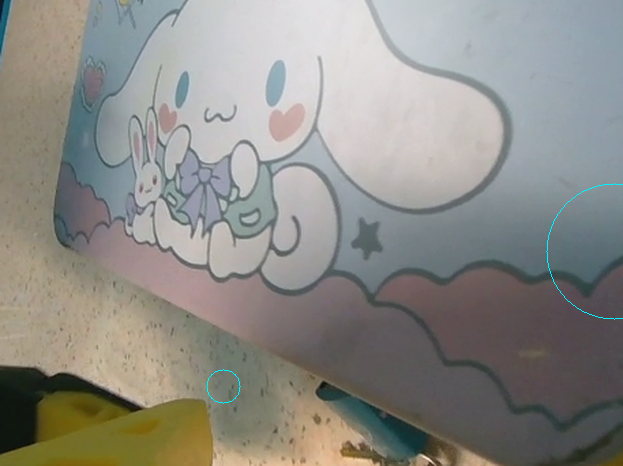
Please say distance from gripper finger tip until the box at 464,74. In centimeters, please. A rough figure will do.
~6cm
